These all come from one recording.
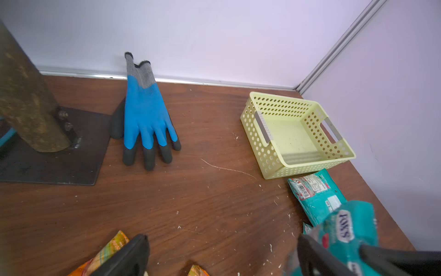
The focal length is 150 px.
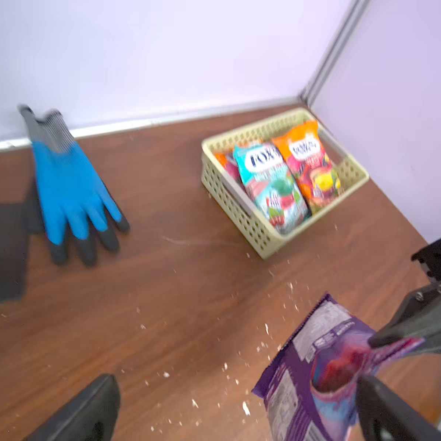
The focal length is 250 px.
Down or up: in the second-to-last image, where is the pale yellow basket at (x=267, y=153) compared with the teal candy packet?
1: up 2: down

1

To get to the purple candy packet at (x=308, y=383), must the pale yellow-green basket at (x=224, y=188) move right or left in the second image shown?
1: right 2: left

1

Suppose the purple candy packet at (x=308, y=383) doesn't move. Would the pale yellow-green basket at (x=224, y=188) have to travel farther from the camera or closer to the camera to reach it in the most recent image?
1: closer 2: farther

1

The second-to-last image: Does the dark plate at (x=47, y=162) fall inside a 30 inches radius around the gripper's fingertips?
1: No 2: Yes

2

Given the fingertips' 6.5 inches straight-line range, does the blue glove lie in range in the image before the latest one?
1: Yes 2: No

2

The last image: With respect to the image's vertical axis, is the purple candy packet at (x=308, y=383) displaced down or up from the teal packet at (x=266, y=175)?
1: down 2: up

1

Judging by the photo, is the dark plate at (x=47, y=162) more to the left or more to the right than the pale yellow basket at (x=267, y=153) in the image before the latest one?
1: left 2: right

1

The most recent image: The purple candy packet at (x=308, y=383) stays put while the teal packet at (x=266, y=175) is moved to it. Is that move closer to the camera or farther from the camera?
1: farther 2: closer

2

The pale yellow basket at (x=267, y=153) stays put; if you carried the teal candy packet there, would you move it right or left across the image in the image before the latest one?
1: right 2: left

2

